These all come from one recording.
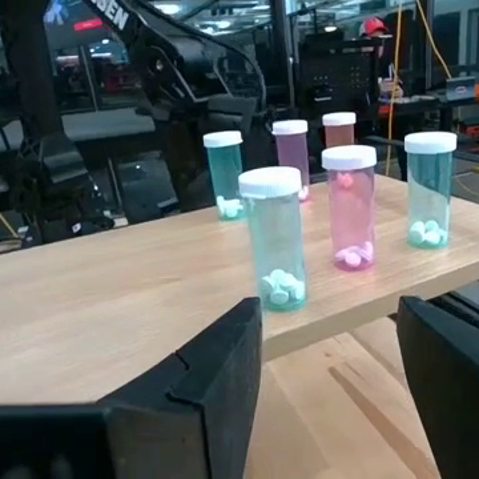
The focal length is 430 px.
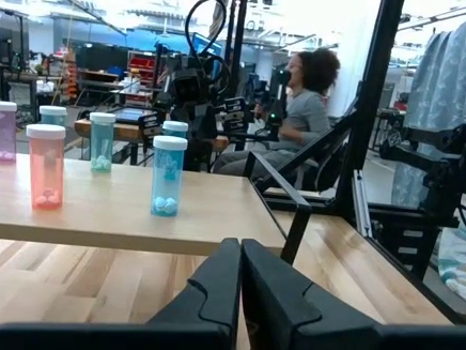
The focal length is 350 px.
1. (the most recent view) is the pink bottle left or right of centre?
left
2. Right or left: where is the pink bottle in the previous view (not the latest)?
right
